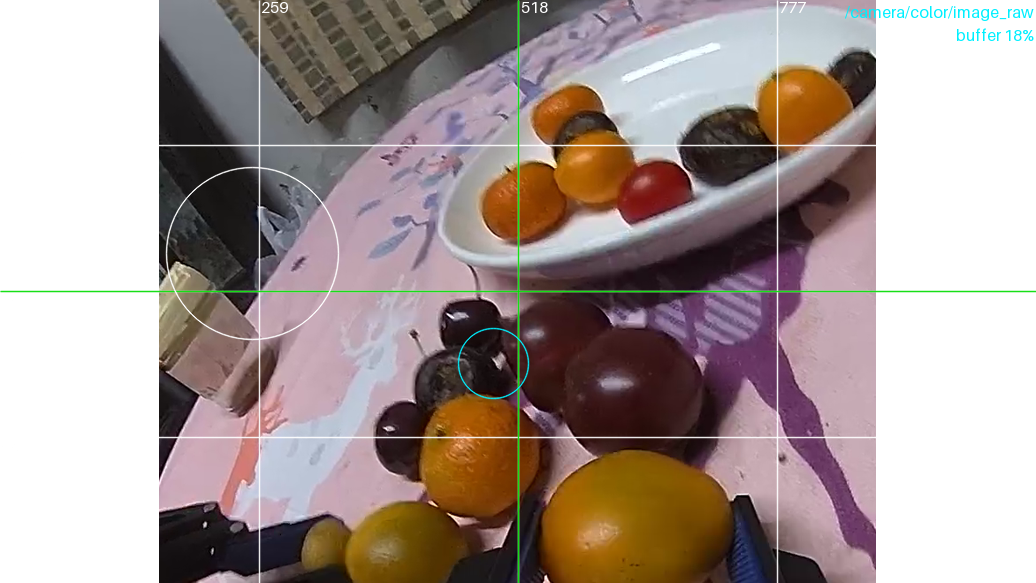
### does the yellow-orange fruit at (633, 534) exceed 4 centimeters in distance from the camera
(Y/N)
Y

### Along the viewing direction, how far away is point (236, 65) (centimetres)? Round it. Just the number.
140

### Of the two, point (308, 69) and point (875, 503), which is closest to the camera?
point (875, 503)

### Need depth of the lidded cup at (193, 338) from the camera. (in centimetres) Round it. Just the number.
38

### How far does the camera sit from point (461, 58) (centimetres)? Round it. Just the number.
125

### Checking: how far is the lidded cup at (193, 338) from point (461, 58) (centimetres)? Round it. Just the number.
106

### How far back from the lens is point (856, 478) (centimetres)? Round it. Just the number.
11

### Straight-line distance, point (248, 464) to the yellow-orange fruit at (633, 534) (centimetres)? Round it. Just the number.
32

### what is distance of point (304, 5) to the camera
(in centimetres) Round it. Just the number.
113

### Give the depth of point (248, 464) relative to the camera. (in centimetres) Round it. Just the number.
33

